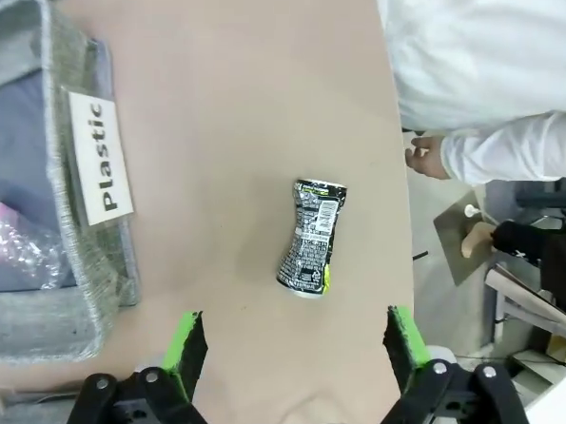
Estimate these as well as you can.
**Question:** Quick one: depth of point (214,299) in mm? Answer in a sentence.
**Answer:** Point (214,299) sits about 340 millimetres away.

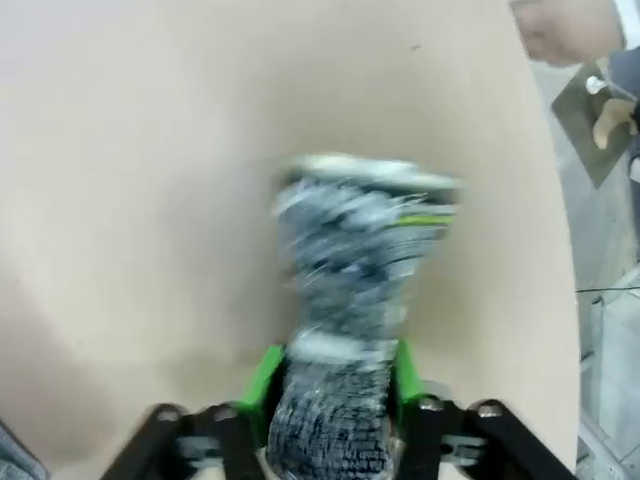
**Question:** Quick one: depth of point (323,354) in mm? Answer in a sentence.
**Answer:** Point (323,354) sits about 115 millimetres away.

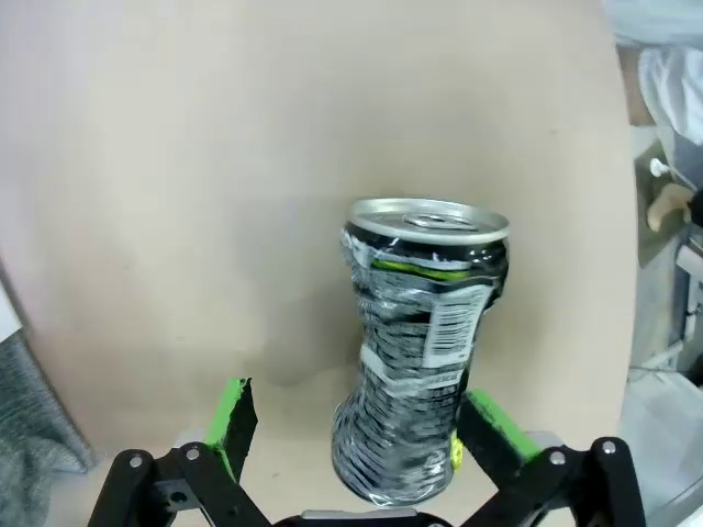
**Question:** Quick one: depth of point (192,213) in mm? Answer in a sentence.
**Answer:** Point (192,213) sits about 141 millimetres away.

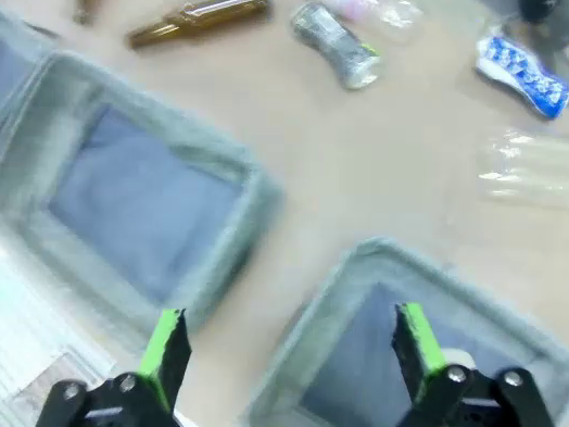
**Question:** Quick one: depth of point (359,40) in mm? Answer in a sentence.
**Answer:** Point (359,40) sits about 414 millimetres away.

